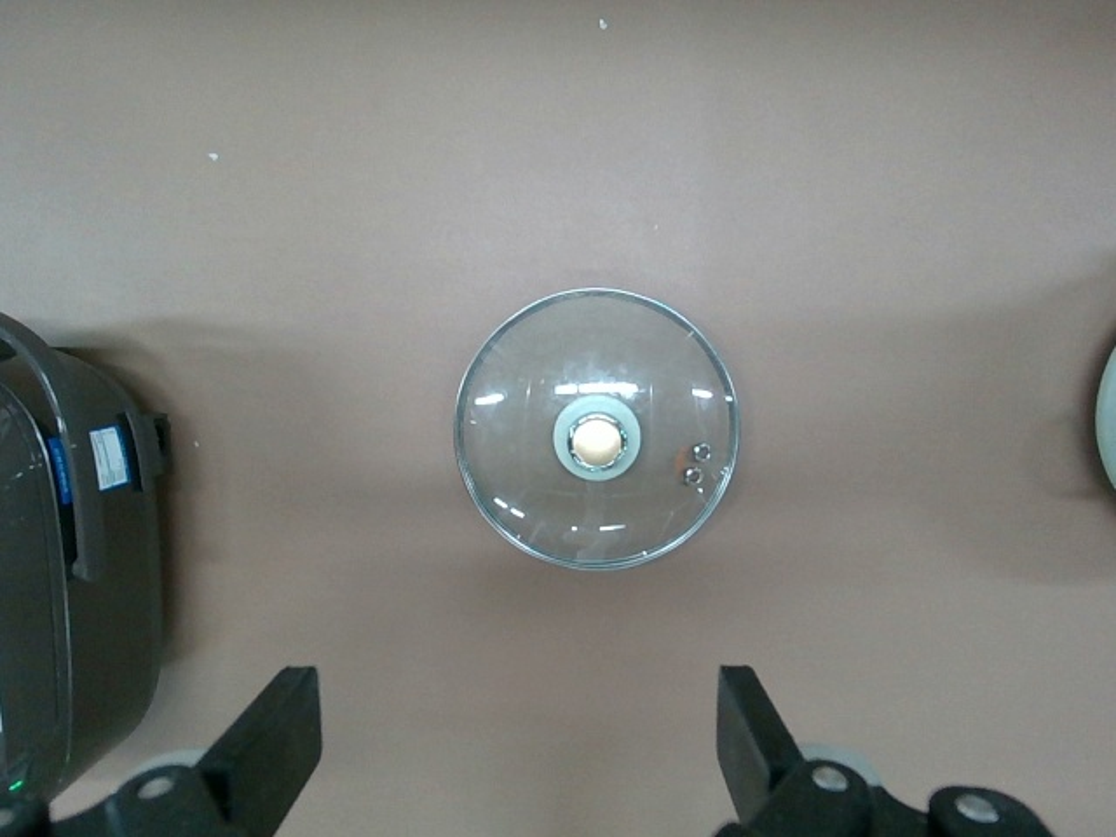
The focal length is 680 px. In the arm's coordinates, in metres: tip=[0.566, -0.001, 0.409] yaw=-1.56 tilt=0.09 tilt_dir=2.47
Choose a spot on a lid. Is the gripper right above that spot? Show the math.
Lid: at (597, 431)
Where the gripper would land: (575, 435)
Gap right in the image ≈ 0.017 m
Gap up in the image ≈ 0.003 m
Image right, in the arm's axes = (cos(yaw), sin(yaw)) = (cos(-1.56), sin(-1.56)) = (0.011, -1.000)
Image up, in the arm's axes = (-sin(yaw), cos(yaw)) = (1.000, 0.011)
Move = gap right * image right + gap up * image up = 0.017 * (0.011, -1.000) + 0.003 * (1.000, 0.011) = (0.003, -0.017) m
New position = tip + move = (0.566, -0.001) + (0.003, -0.017) = (0.569, -0.018) m
Distance to move = sqrt(0.003^2 + (-0.017)^2) = 0.017 m
Lined up (within 0.02 m)? 0.017 < 0.02, so yes
